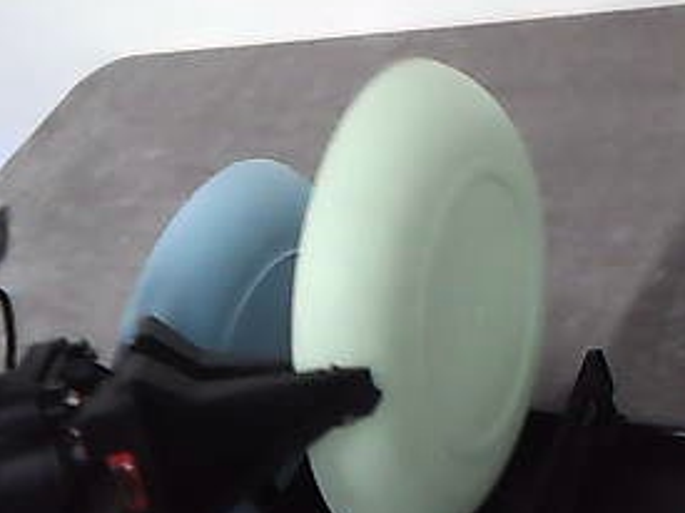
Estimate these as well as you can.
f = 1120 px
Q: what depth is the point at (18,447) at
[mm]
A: approximately 370mm
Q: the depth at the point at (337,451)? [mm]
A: approximately 413mm
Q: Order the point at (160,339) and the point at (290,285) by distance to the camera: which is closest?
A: the point at (160,339)
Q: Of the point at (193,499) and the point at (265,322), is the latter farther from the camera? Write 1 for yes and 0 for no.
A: 1
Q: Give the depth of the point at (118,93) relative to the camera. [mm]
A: approximately 1079mm
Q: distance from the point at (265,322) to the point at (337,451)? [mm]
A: approximately 116mm
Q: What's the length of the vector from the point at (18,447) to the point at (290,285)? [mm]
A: approximately 185mm
